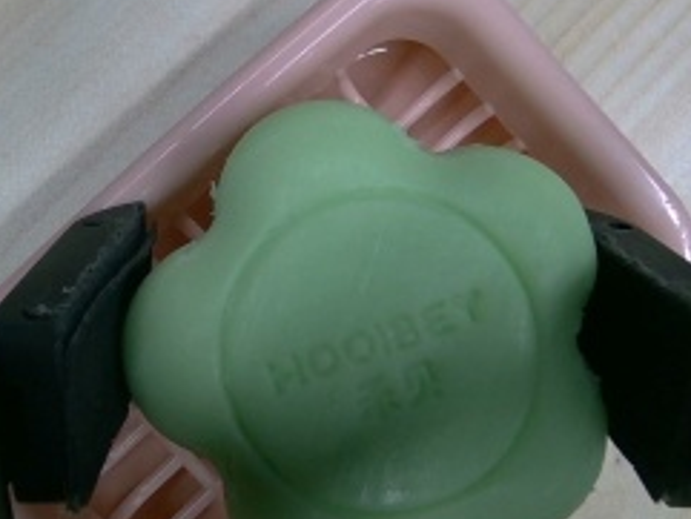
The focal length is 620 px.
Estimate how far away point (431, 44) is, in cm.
11.4
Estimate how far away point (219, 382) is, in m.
0.074
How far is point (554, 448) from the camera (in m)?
0.077
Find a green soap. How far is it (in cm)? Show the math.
Pixel: (354, 359)
Opposite edges: (127, 325), (577, 325)
Size in pixels = 577 - 127 = 450 px
Physical size ≈ 5.7 cm
Distance from the camera = focal length * physical size / size in pixels = 620 * 5.7 / 450 = 7.9 cm
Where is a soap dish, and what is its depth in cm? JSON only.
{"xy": [411, 44], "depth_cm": 12.4}
